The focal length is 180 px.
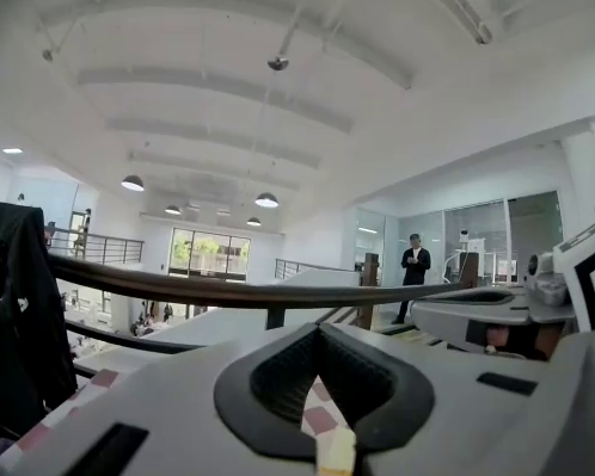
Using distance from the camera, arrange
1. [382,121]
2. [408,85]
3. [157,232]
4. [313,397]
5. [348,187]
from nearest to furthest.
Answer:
[313,397]
[408,85]
[382,121]
[348,187]
[157,232]

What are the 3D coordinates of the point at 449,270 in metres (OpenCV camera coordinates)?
(2.900, 0.631, 2.727)

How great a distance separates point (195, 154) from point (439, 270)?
620.6 cm

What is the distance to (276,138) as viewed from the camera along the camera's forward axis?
3.581 meters

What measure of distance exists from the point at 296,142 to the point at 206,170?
8.327 feet

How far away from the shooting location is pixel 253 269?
6.325 m

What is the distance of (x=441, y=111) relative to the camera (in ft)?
4.517

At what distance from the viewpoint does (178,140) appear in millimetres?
3486

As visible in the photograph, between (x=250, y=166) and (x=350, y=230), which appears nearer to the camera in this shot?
(x=350, y=230)

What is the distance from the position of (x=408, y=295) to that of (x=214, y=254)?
6.445 metres

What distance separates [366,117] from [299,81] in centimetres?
127.9

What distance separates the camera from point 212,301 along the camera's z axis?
50.6 centimetres

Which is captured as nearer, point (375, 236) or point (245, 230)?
point (375, 236)

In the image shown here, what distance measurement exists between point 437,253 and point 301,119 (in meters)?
3.780

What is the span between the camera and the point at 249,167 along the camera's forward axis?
4595 millimetres

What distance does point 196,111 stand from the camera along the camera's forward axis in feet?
9.284

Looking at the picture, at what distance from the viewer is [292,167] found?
4.398 m

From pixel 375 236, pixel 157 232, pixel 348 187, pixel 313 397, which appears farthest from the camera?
pixel 157 232

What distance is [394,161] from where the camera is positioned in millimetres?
2069

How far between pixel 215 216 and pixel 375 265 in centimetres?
559.2

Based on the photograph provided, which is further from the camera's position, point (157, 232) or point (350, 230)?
point (157, 232)

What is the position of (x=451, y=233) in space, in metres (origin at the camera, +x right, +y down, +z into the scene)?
(3.005, -0.095, 2.818)

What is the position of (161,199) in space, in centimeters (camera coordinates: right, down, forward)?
(-467.4, -129.4, 543.8)
